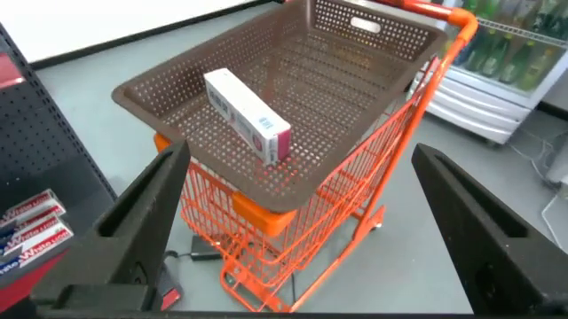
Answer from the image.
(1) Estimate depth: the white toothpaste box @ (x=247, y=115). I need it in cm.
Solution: 43.5
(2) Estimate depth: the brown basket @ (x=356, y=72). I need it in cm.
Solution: 57.6
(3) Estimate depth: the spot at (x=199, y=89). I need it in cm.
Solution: 54.8
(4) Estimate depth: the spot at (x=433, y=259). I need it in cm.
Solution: 105.2
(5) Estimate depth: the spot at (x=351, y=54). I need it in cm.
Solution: 61.4
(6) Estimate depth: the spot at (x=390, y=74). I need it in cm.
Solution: 56.9
